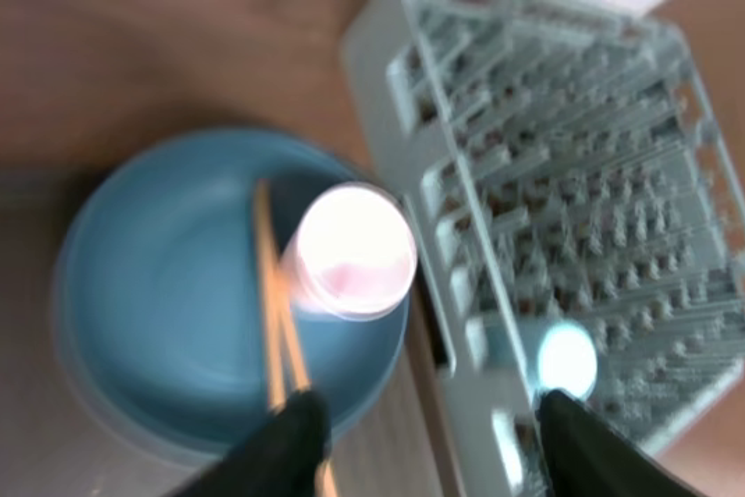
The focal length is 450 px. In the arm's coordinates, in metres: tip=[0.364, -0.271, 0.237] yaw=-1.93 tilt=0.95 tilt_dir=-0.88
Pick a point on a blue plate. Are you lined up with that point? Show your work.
Blue plate: pixel (155, 280)
Spot straight below the gripper: (206, 402)
Error right in the picture ~ -0.041 m
Error up in the picture ~ 0.072 m
Picture right, in the arm's axes = (cos(yaw), sin(yaw)) = (cos(-1.93), sin(-1.93)) = (-0.352, -0.936)
Picture up, in the arm's axes = (-sin(yaw), cos(yaw)) = (0.936, -0.352)
Move = error right * picture right + error up * picture up = -0.041 * (-0.352, -0.936) + 0.072 * (0.936, -0.352) = (0.082, 0.013) m
Goal = tip + move = (0.364, -0.271) + (0.082, 0.013) = (0.446, -0.258) m
Length of the move = sqrt(0.082**2 + 0.013**2) = 0.083 m
Lined up (within 0.02 m)? 0.083 >= 0.02, so no
